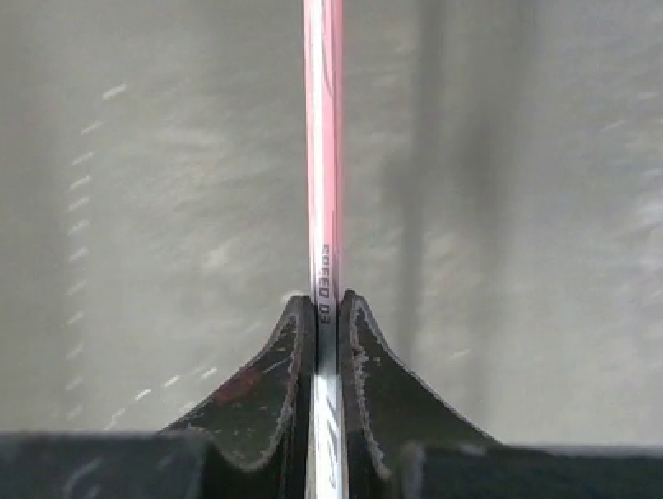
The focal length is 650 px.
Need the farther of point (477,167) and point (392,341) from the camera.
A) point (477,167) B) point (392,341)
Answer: B
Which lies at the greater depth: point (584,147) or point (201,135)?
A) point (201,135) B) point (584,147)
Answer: A
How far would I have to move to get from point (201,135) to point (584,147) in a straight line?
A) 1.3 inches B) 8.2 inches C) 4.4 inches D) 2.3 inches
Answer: C
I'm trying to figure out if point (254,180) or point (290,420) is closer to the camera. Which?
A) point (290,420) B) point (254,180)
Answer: A
